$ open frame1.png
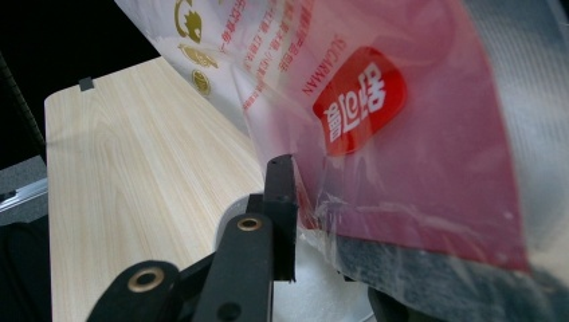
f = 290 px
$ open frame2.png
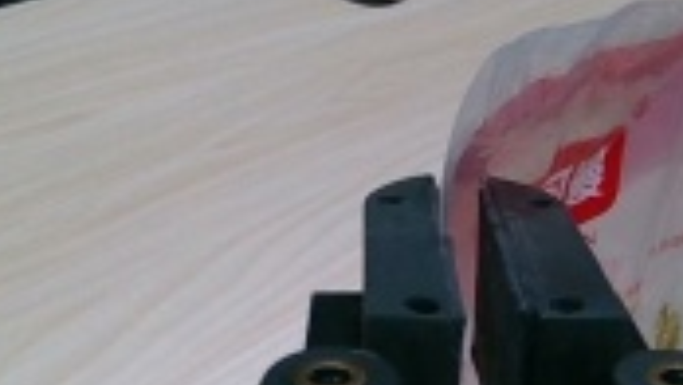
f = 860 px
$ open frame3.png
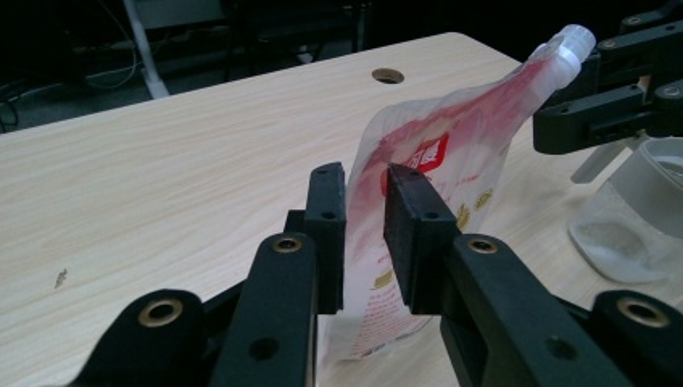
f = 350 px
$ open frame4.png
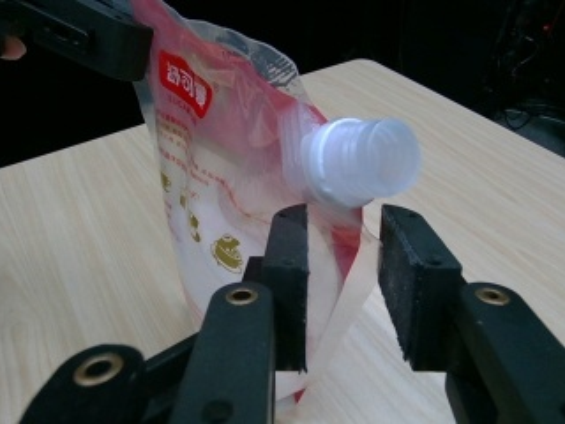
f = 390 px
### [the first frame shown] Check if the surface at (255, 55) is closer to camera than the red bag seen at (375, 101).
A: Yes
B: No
B: No

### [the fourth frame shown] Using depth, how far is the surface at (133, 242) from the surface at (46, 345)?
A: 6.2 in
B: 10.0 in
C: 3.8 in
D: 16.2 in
C: 3.8 in

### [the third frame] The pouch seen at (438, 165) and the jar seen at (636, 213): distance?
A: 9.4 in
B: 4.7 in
A: 9.4 in

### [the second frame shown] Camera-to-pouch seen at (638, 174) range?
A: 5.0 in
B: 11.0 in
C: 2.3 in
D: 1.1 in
A: 5.0 in

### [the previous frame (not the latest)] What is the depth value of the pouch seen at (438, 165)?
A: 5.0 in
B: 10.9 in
A: 5.0 in

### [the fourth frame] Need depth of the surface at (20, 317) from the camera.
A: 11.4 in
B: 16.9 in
A: 11.4 in

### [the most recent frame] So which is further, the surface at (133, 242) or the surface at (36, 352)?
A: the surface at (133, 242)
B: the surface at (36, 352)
A: the surface at (133, 242)

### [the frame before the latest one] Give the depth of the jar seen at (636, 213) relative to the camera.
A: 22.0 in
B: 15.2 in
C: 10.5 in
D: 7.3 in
C: 10.5 in

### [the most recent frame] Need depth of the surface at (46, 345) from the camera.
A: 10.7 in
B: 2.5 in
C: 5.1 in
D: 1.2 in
A: 10.7 in

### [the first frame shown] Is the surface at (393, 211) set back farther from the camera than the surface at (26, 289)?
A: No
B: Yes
A: No

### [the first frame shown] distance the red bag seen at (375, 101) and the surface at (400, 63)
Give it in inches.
0.4 in

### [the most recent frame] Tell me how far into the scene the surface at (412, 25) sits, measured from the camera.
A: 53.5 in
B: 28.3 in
A: 53.5 in

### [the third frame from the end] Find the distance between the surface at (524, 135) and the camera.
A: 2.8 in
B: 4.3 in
B: 4.3 in

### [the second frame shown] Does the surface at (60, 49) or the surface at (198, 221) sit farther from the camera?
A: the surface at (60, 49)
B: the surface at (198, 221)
A: the surface at (60, 49)

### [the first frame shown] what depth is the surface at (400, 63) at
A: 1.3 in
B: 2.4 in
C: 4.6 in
B: 2.4 in

